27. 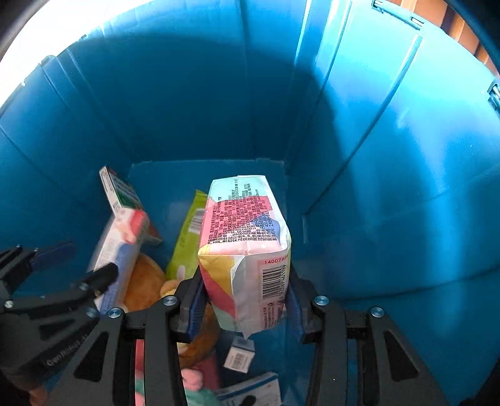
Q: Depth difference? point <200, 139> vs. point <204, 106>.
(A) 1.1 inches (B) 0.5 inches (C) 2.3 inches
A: (C) 2.3 inches
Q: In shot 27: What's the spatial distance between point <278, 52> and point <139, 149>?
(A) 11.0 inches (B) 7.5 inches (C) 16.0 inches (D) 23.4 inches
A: (A) 11.0 inches
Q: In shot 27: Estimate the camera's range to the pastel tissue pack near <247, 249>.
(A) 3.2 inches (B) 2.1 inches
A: (A) 3.2 inches
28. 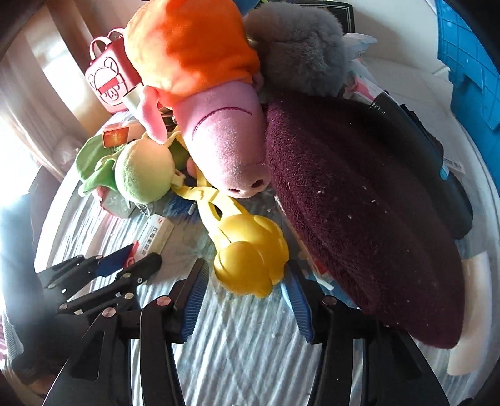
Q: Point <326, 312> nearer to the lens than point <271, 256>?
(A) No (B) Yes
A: (B) Yes
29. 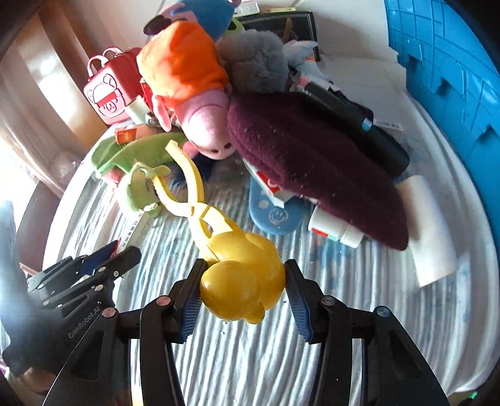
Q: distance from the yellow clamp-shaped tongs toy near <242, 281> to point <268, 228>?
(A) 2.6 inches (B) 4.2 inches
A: (B) 4.2 inches
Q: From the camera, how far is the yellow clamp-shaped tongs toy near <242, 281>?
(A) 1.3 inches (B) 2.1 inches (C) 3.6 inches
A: (C) 3.6 inches
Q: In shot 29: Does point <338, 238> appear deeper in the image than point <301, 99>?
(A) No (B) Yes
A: (A) No
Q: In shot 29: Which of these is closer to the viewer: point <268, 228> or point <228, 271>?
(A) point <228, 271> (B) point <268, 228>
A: (A) point <228, 271>
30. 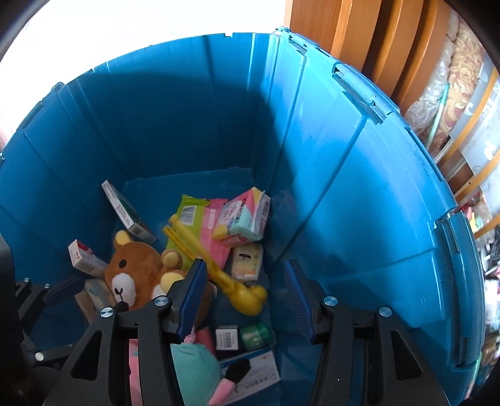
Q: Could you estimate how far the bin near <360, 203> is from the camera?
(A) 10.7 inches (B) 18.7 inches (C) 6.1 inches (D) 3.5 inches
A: (D) 3.5 inches
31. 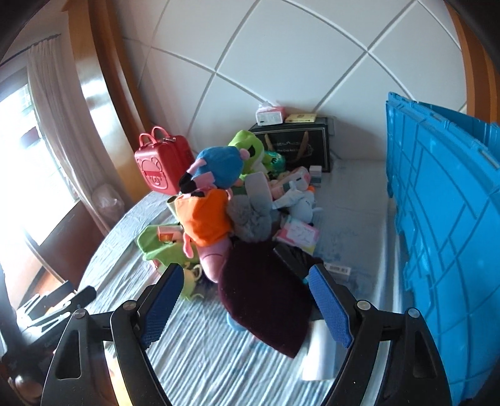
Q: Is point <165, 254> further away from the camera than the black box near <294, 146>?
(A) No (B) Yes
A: (A) No
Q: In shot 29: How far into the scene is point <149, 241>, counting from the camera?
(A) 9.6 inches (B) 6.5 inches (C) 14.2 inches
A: (A) 9.6 inches
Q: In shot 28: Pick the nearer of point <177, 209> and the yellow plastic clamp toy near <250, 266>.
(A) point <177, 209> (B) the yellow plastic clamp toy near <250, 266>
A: (B) the yellow plastic clamp toy near <250, 266>
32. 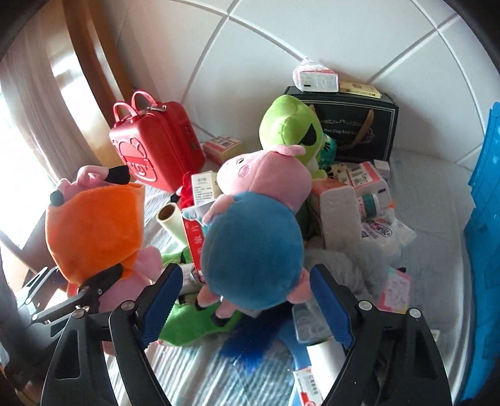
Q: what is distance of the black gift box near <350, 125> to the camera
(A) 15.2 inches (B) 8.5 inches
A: (A) 15.2 inches
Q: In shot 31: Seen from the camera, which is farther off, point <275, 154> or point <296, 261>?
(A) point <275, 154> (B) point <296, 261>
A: (A) point <275, 154>
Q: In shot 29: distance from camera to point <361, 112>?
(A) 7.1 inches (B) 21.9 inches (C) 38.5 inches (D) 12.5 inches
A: (A) 7.1 inches
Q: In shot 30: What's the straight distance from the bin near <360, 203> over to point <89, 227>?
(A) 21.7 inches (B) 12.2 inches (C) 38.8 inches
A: (B) 12.2 inches
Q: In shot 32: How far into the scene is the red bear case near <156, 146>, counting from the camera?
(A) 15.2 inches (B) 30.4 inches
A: (A) 15.2 inches
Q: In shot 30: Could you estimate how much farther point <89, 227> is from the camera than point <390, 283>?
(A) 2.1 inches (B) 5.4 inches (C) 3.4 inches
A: (B) 5.4 inches
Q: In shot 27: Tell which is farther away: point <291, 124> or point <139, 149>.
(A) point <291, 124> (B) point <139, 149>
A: (B) point <139, 149>
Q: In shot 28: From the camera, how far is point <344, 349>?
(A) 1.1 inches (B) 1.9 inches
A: (B) 1.9 inches
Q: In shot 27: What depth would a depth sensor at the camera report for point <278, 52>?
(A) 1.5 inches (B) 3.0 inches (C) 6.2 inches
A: (C) 6.2 inches
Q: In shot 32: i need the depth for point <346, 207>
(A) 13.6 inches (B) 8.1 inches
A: (B) 8.1 inches
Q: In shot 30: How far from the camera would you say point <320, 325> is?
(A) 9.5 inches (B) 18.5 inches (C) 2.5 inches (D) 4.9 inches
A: (C) 2.5 inches
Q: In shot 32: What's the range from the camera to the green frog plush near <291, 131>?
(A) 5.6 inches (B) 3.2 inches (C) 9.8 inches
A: (C) 9.8 inches
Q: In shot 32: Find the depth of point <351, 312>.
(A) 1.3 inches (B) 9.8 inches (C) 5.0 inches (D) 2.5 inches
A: (D) 2.5 inches
